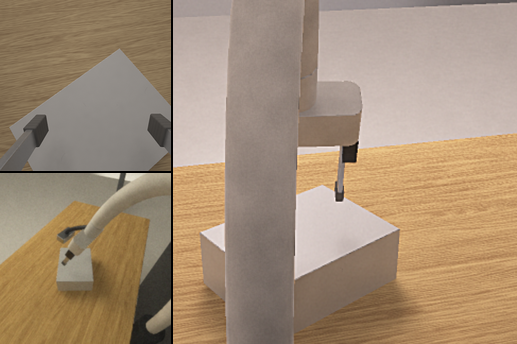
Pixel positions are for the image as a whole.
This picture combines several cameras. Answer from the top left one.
Do you think the box seen at [102, 121] or the surface at [60, 59] is closer to the camera? Answer in a sentence.
In the depth comparison of the box seen at [102, 121] and the surface at [60, 59], the closer one is the box seen at [102, 121].
Do you think the surface at [81, 162] or the surface at [66, 54] is closer to the camera? Answer in a sentence.
In the depth comparison of the surface at [81, 162] and the surface at [66, 54], the closer one is the surface at [81, 162].
Do you think the surface at [137, 155] or the surface at [36, 61] is closer to the camera? Answer in a sentence.
In the depth comparison of the surface at [137, 155] and the surface at [36, 61], the closer one is the surface at [137, 155].
How far away does the surface at [35, 157] sit from the point where this was shot? Answer in a sentence.
Measured from the camera, the surface at [35, 157] is 11.6 centimetres away.
How far off is the surface at [106, 119] from whoever took this picture? Answer in a sentence.
In camera coordinates, the surface at [106, 119] has a depth of 12.0 centimetres.
